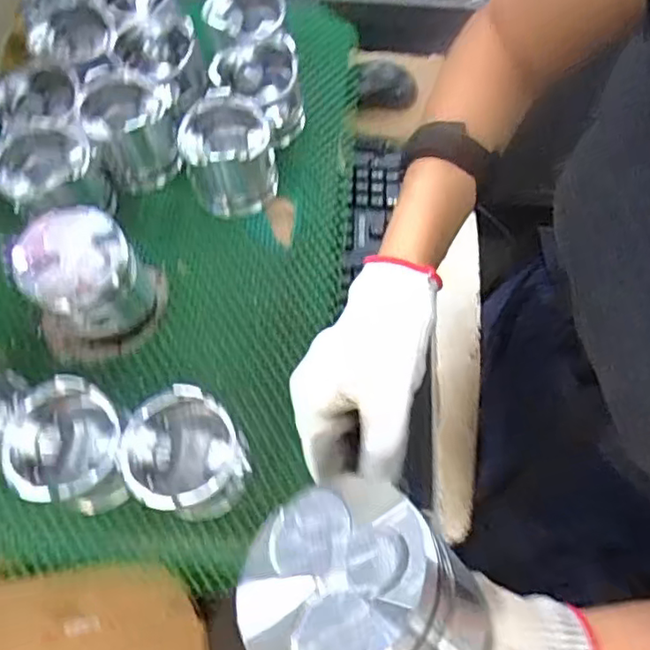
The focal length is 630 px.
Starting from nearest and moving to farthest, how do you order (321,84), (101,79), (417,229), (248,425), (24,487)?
(417,229) → (24,487) → (248,425) → (101,79) → (321,84)

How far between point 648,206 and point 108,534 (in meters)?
0.520

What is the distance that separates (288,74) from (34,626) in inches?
42.98

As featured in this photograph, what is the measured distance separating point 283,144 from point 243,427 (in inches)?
13.40

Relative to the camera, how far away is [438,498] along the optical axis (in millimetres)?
659

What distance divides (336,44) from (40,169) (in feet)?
1.278

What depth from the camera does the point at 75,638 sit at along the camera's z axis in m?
1.215

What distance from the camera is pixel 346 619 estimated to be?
254 millimetres

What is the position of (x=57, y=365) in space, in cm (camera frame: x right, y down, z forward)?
(-26.2, 4.0, 65.4)

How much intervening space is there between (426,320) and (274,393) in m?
0.301

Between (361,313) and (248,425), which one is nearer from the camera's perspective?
(361,313)

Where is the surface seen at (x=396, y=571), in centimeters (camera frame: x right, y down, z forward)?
(2.9, 10.1, 25.5)

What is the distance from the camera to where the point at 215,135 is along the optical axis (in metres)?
0.688

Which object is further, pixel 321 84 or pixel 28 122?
pixel 321 84

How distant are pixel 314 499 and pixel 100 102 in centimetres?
55.5

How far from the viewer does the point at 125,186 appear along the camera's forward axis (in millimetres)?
713

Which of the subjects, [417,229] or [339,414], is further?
[417,229]

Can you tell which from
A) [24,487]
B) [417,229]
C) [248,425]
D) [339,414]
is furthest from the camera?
[248,425]

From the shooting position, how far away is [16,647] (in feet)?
4.045

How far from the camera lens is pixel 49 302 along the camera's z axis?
555 millimetres

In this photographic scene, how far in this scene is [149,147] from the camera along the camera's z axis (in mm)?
682

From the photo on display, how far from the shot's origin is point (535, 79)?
0.410 m

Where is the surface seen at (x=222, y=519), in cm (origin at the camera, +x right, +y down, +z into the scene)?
(-9.1, 17.5, 57.5)
